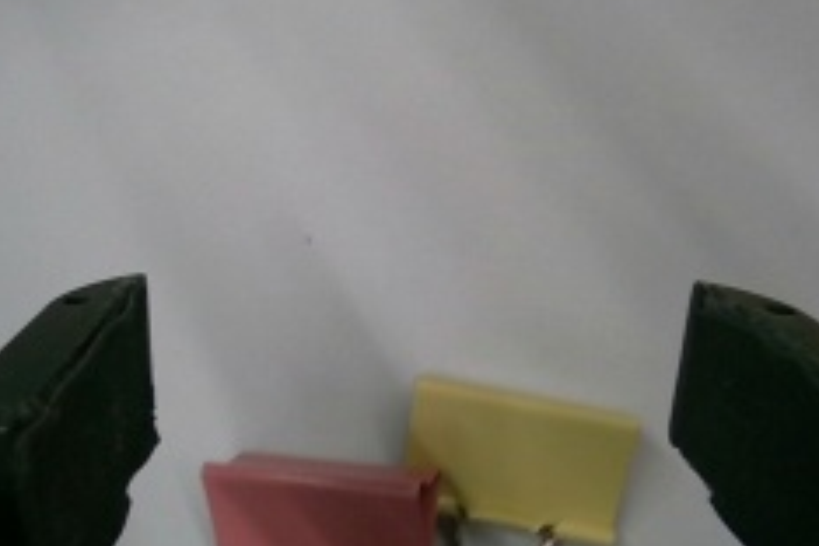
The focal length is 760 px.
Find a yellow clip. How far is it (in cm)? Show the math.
Pixel: (533, 453)
Endpoints: (409, 439), (626, 482)
Size in pixels = √((626 − 409)² + (482 − 439)²) = 221 px
Physical size ≈ 4.1 cm
Distance from the camera = focal length × physical size / size in pixels = 760 × 4.1 / 221 = 14.1 cm
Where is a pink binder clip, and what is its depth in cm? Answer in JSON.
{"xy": [327, 523], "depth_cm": 13.7}
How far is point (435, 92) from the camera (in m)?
0.193
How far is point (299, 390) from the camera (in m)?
0.169
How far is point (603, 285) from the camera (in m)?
0.169
